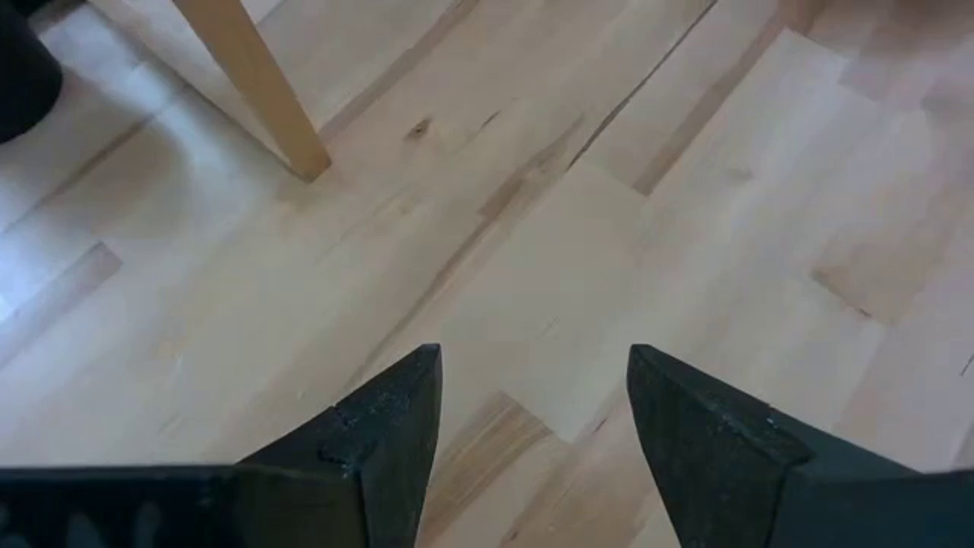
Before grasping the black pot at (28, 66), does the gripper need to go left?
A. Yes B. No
A
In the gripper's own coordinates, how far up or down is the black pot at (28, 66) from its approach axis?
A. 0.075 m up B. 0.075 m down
A
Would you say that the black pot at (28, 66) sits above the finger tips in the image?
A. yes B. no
A
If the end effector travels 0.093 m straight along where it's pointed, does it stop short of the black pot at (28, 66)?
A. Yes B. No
A
